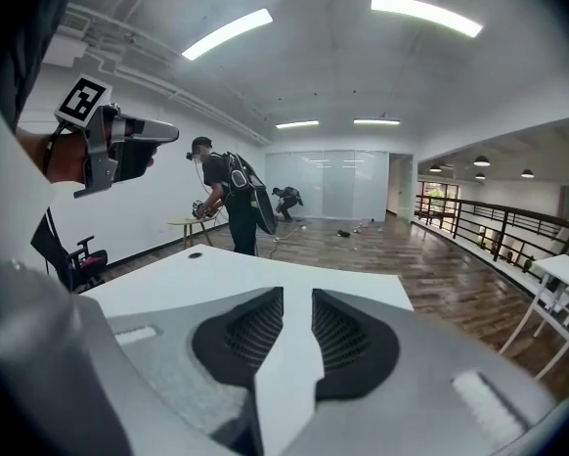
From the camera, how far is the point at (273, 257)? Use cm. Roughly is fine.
217cm

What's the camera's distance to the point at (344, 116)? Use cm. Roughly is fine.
368cm

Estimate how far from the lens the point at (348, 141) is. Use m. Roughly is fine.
3.86m

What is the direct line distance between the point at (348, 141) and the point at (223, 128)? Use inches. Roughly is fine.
142in

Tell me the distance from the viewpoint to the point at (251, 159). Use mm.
4615mm

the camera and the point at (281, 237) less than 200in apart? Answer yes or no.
Yes

